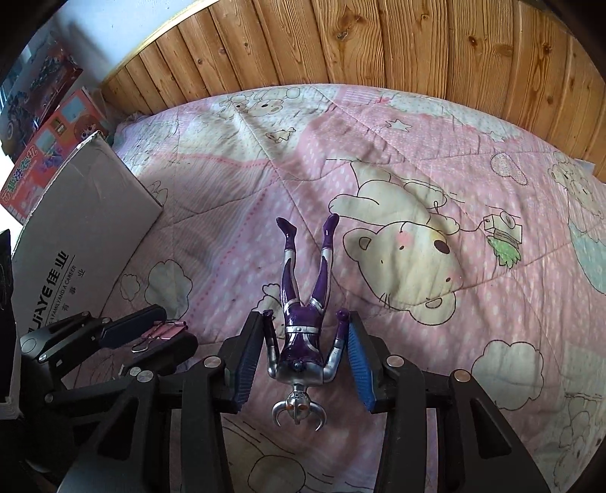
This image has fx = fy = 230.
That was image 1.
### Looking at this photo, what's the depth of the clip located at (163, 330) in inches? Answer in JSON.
{"value_in": 5.5}

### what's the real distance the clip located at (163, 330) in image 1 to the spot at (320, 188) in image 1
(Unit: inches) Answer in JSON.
{"value_in": 6.3}

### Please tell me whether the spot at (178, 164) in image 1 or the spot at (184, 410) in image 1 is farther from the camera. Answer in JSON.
{"value": "spot at (178, 164) in image 1"}

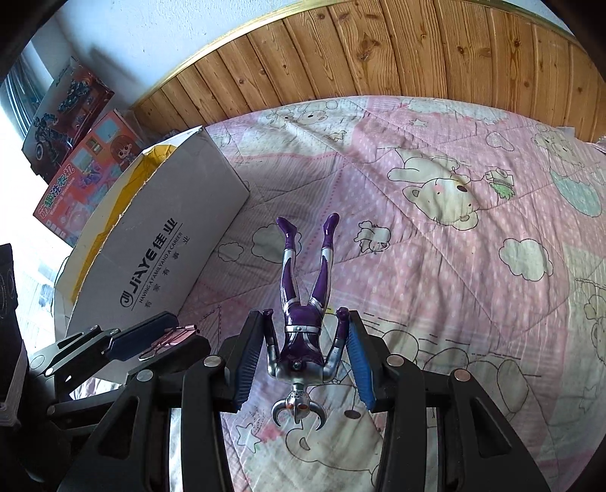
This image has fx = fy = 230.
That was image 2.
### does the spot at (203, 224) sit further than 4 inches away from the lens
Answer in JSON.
{"value": true}

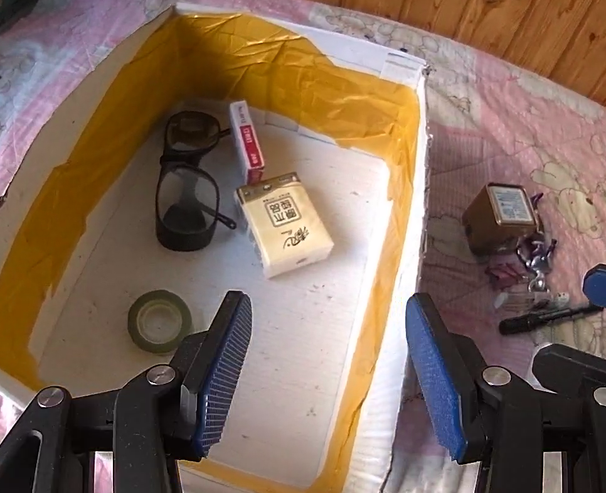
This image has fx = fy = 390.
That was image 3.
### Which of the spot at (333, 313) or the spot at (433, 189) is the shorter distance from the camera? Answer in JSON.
{"value": "spot at (333, 313)"}

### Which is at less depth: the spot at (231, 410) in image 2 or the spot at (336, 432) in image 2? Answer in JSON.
{"value": "spot at (231, 410) in image 2"}

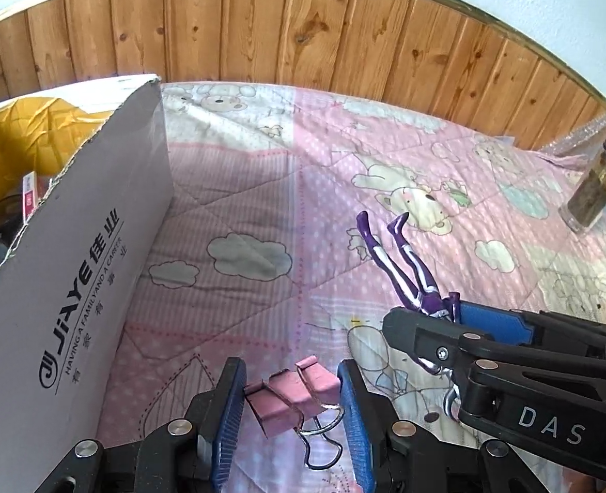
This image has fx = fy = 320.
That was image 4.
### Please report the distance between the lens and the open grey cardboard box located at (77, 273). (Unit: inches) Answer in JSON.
{"value_in": 4.9}

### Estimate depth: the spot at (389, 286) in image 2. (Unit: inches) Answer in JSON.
{"value_in": 7.1}

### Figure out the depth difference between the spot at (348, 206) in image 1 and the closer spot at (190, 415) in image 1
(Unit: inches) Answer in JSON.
{"value_in": 4.5}

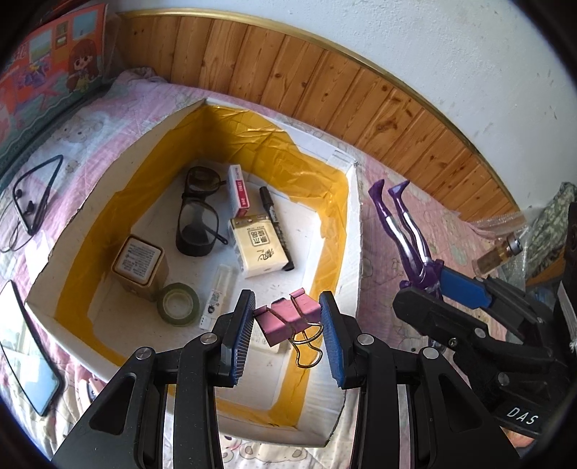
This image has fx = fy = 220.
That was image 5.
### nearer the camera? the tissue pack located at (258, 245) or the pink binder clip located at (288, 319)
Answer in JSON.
{"value": "pink binder clip"}

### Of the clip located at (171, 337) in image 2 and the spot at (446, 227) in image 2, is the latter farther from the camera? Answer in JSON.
{"value": true}

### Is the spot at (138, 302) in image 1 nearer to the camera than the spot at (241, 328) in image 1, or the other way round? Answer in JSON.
{"value": "spot at (241, 328) in image 1"}

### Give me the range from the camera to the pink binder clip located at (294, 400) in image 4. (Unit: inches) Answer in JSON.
{"value_in": 4.2}

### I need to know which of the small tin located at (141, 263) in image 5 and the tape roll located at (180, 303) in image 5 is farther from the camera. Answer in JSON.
{"value": "tape roll"}

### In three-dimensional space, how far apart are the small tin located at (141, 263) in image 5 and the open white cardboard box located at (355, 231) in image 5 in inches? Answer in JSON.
{"value_in": 8.1}

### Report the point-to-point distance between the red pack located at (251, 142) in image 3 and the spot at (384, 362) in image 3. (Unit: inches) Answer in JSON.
{"value_in": 8.0}

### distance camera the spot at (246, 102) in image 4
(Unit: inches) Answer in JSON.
{"value_in": 16.7}

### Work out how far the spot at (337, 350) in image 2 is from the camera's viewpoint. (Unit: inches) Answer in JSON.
{"value_in": 4.2}

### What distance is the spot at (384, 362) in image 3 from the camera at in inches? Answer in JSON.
{"value_in": 7.0}

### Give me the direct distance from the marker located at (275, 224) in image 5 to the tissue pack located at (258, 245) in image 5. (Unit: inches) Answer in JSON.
{"value_in": 2.1}

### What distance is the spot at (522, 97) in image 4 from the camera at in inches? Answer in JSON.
{"value_in": 18.3}

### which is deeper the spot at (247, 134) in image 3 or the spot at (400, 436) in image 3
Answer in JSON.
{"value": "spot at (247, 134) in image 3"}

